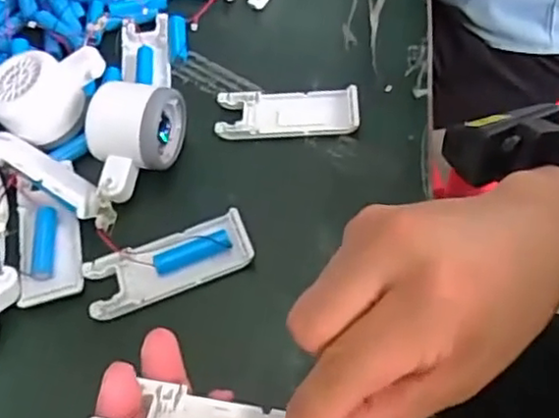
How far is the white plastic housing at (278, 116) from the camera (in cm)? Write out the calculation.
Endpoints: (215, 124), (359, 115)
Actual size ≈ 10.8 cm
Size in pixels = √((359 - 215)² + (124 - 115)²) = 144 px
Focal length ≈ 650 px
Distance from the camera = focal length × actual size / size in pixels = 650 × 10.8 / 144 = 48.8 cm
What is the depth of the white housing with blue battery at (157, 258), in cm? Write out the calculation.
Endpoints: (89, 307), (252, 246)
Actual size ≈ 11.1 cm
Size in pixels = √((252 - 89)² + (307 - 246)²) = 174 px
Distance from the camera = focal length × actual size / size in pixels = 650 × 11.1 / 174 = 41.5 cm
